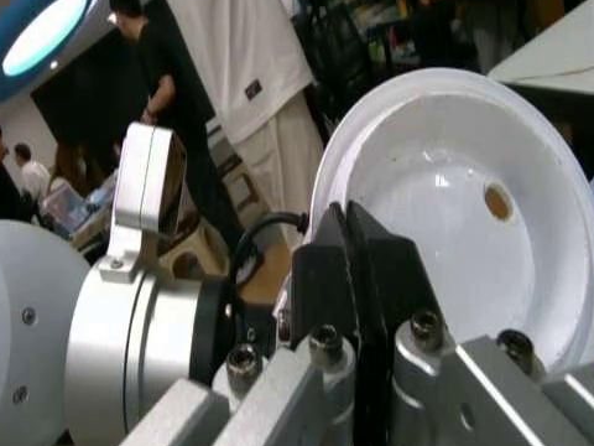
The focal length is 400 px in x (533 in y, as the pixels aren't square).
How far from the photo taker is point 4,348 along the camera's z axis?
170mm

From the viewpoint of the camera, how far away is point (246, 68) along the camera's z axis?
3.941ft

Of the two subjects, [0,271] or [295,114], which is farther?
[295,114]

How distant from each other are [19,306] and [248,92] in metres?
1.087

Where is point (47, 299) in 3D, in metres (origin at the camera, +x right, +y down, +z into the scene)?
(-0.115, 0.026, 0.186)

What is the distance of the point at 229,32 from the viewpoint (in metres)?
1.173

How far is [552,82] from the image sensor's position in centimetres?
51.9

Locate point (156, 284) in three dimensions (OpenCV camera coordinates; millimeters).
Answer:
(-67, 22, 194)

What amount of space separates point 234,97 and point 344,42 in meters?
2.561

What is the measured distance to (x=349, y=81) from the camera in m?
3.481

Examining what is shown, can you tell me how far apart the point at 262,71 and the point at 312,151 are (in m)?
0.249

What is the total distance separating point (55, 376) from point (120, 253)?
50 millimetres

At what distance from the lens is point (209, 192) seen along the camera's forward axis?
256.7cm

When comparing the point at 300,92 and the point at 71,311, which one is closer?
the point at 71,311

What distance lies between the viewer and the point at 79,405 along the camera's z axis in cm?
17.9

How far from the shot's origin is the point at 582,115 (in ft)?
1.586

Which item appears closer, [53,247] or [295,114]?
[53,247]

